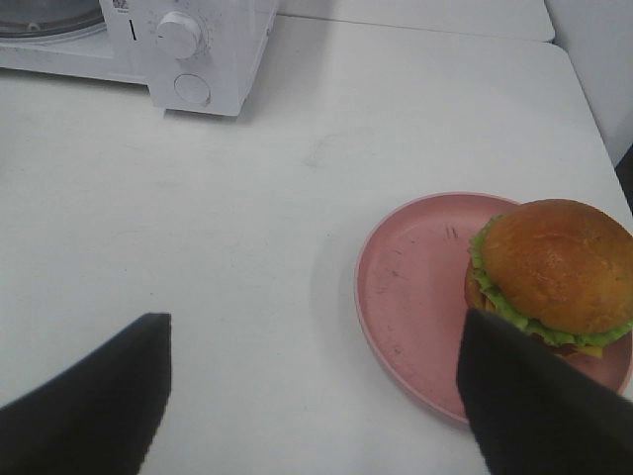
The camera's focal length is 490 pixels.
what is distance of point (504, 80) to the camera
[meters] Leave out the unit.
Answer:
0.614
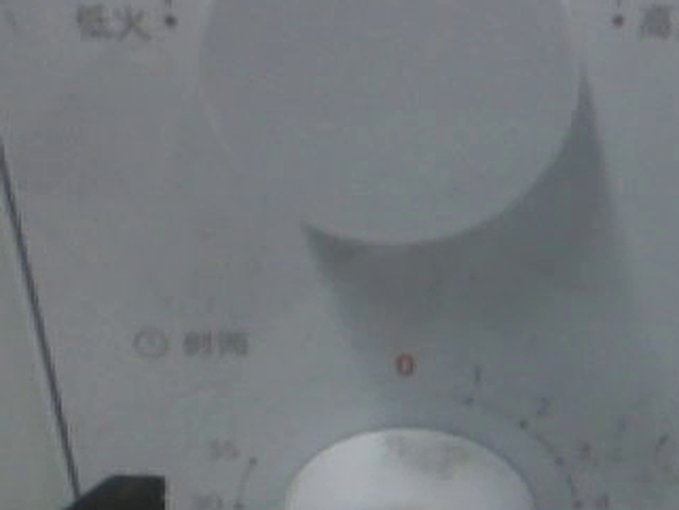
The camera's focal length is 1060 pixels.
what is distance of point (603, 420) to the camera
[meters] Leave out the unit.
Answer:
0.137
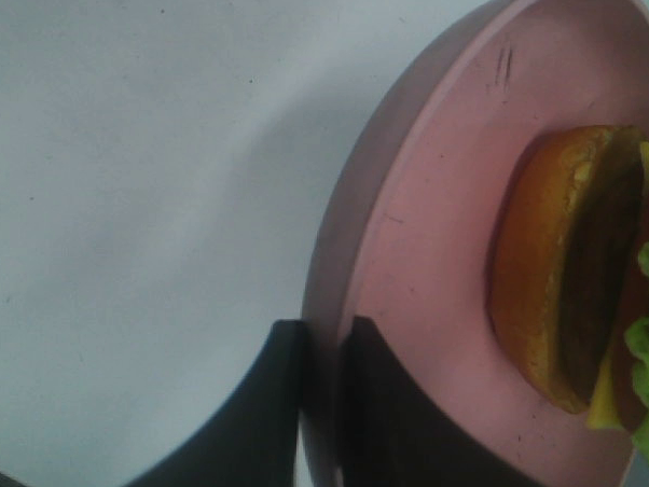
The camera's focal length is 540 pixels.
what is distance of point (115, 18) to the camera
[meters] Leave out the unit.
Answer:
0.239
